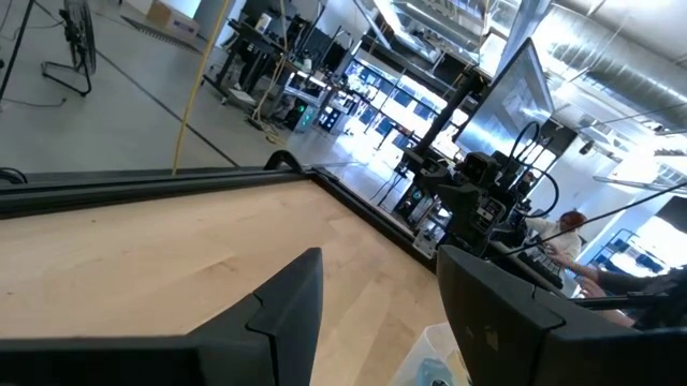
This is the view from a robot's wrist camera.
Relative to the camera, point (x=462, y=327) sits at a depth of 9 cm.
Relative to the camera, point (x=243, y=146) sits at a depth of 345 cm.
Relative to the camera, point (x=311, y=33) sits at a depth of 452 cm.
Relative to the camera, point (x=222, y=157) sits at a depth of 296 cm.
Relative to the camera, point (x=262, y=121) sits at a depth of 449 cm.
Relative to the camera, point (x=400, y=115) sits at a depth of 481 cm.
